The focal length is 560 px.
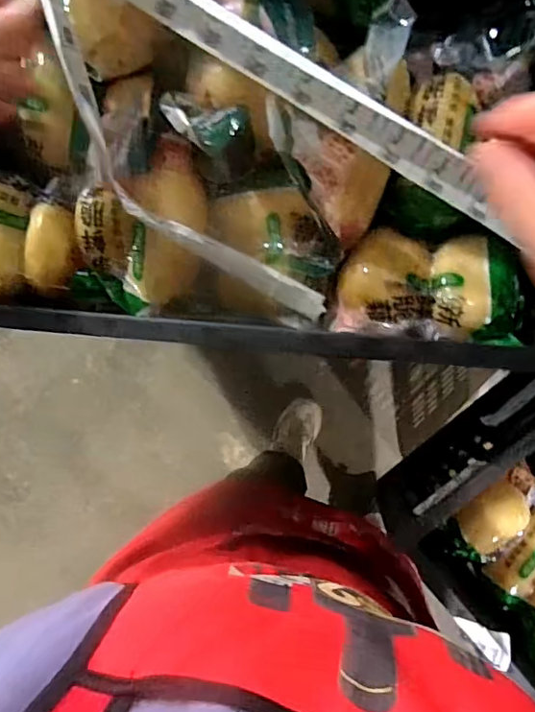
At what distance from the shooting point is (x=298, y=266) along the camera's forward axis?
1.641ft

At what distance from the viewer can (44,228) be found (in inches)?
21.63

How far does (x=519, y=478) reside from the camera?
2.000 feet

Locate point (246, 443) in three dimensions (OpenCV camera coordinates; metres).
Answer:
(-0.052, 0.230, 1.334)

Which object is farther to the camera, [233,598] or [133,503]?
[133,503]

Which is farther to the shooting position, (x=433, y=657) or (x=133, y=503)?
(x=133, y=503)

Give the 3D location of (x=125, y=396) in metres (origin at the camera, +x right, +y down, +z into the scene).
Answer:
(-0.358, 0.121, 1.402)

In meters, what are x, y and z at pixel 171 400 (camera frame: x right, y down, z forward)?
(-0.239, 0.129, 1.384)

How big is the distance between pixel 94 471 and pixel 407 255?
1.12 m

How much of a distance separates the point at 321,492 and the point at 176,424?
1.295 feet

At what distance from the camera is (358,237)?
1.644 ft

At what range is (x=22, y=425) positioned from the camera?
141.7cm

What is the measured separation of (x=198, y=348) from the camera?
1.37m

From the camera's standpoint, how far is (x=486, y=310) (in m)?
0.47

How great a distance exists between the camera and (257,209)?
20.38 inches

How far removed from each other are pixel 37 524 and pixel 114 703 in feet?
4.48

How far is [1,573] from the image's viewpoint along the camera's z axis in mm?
1424

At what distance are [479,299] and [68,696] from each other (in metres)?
0.41

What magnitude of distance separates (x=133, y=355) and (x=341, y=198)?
1021 mm

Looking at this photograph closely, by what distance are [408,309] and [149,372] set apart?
39.50 inches
